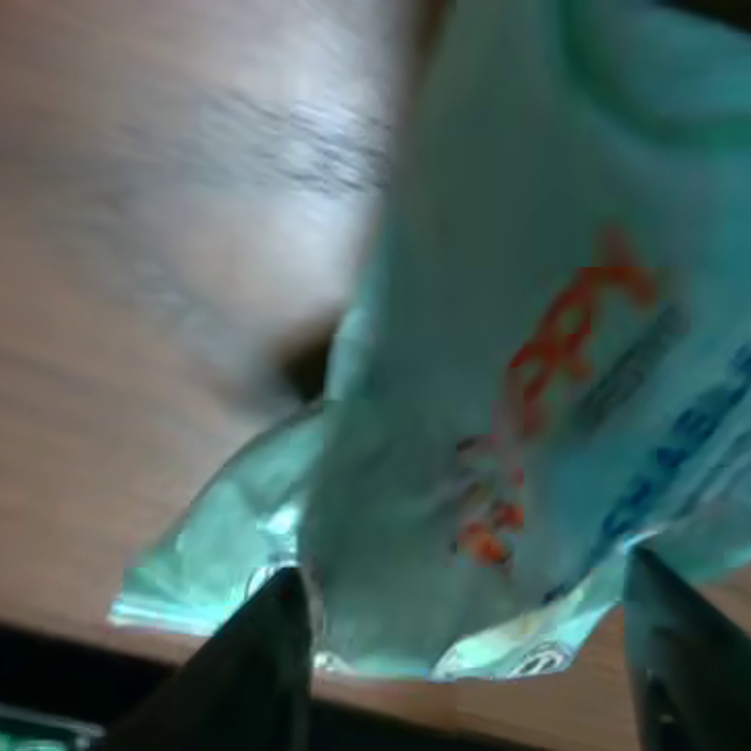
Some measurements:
fingertip-to-teal packet lateral offset: Right 0.035 m
required vertical gripper shift to the teal packet, wrist frame: Up 0.049 m
